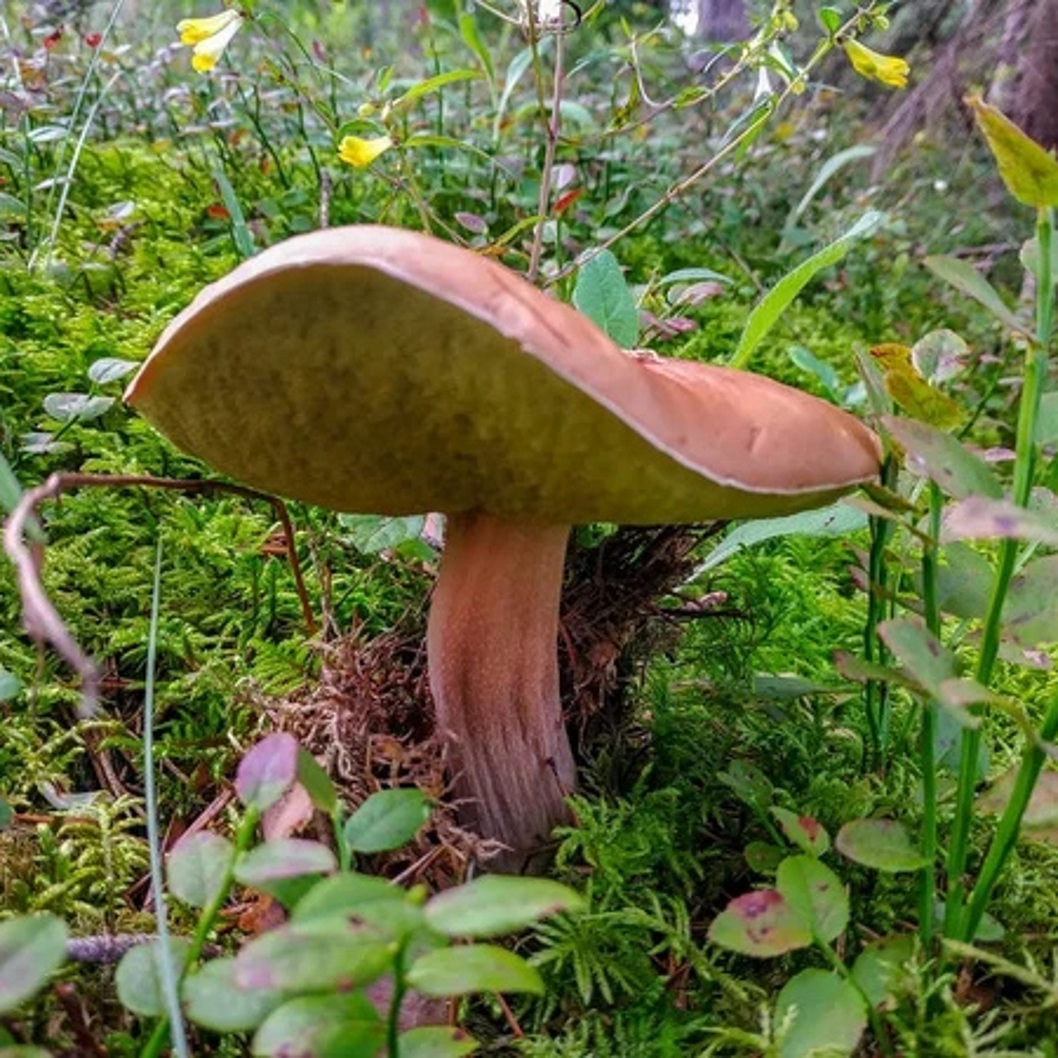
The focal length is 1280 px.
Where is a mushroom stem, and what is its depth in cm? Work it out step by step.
Position in the image: (504, 675)
Edges: (490, 516), (513, 868)
Span in the image = √((513 − 490)² + (868 − 516)²) = 353 px
True span ≈ 7.4 cm
Distance = focal length × true span / span in the image = 1280 × 7.4 / 353 = 26.8 cm
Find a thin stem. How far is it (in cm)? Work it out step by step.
Position in the image: (1009, 553)
Edges: (946, 934), (1052, 215)
Span in the image = √((1052 − 946)² + (934 − 215)²) = 727 px
True span ≈ 11.9 cm
Distance = focal length × true span / span in the image = 1280 × 11.9 / 727 = 21.0 cm
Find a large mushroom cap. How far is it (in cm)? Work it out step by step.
Position in the image: (473, 398)
Edges: (163, 342), (875, 469)
Span in the image = √((875 − 163)² + (469 − 342)²) = 723 px
True span ≈ 11.7 cm
Distance = focal length × true span / span in the image = 1280 × 11.7 / 723 = 20.7 cm
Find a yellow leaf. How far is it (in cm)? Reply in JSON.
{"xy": [1023, 161], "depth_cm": 19.4}
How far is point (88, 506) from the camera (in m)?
0.365
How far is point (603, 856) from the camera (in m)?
0.259
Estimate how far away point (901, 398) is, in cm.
23.0
